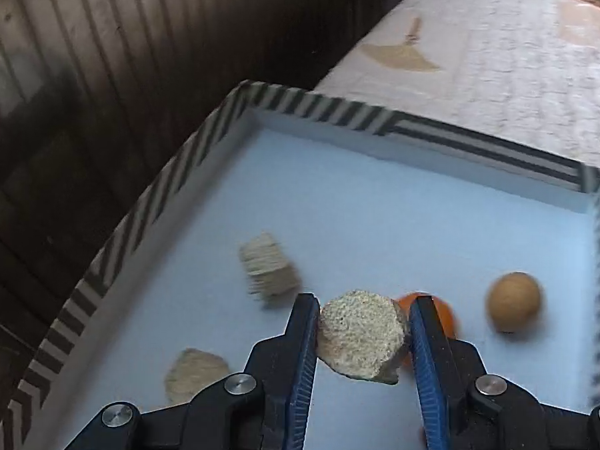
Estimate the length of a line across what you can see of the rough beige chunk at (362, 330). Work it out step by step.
True size ~ 2.6 cm
Edges: (356, 380), (367, 290)
Size in the image = sqrt((367 - 356)**2 + (380 - 290)**2) = 91 px
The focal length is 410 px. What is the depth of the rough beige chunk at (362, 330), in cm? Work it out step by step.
Distance from the camera = focal length * true size / size in the image = 410 * 2.6 / 91 = 11.7 cm
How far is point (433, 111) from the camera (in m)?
0.282
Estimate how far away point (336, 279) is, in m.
0.195
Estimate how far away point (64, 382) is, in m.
0.139
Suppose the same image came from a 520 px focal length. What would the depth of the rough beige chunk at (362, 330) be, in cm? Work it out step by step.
Distance from the camera = focal length * true size / size in the image = 520 * 2.6 / 91 = 14.9 cm
